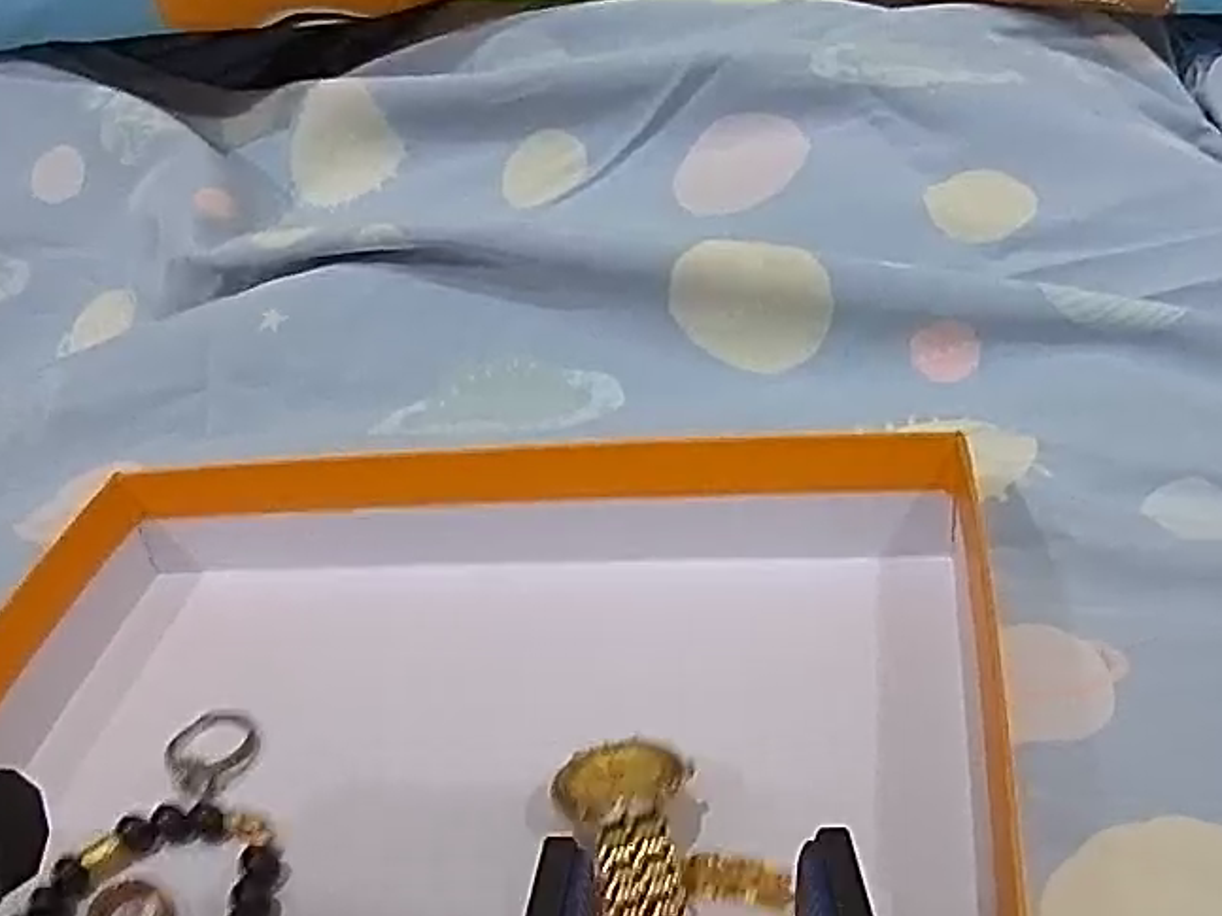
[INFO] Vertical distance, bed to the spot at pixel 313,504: 1.6 cm.
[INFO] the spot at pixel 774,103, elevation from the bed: 4.6 cm.
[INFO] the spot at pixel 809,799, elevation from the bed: 0.0 cm.
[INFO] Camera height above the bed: 15.6 cm.
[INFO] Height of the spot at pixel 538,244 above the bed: 2.8 cm.
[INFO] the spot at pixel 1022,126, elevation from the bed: 3.7 cm.
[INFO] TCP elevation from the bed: 4.7 cm.
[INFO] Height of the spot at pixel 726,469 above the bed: 2.0 cm.
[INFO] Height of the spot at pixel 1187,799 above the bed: 0.0 cm.
